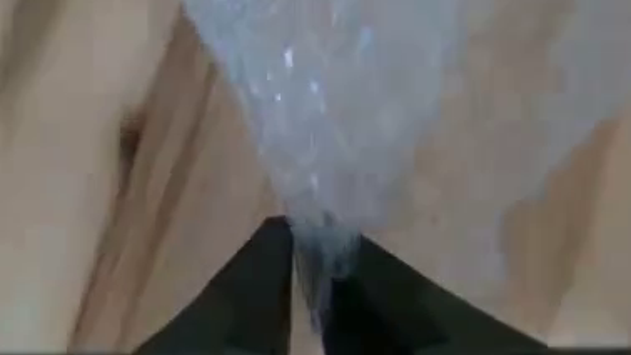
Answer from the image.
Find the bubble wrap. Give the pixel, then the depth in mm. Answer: [312, 212], 113 mm
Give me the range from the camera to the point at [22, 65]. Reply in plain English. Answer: Roughly 98 mm from the viewpoint.
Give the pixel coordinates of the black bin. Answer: This image doesn't seem to have a black bin in it.
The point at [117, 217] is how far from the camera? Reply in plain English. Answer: Estimated at 103 mm.
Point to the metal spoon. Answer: I can't find the metal spoon in this picture.
